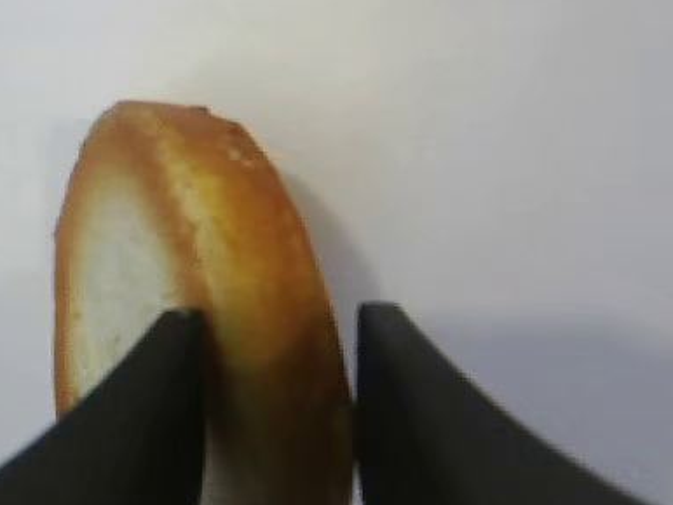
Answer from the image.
Range to point (555, 140)? I need it in inches. Just the number.
=> 7.1
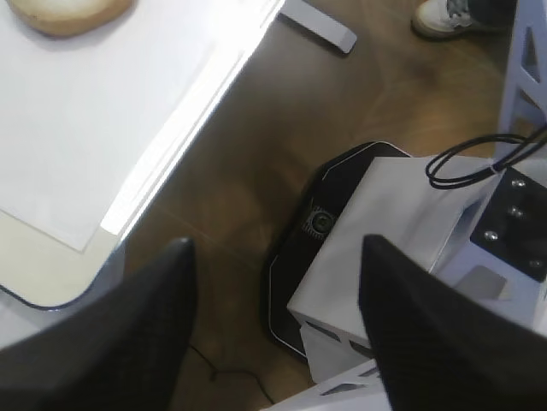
Range to point (438, 171)? I need it in inches. Just the number.
=> 23.5
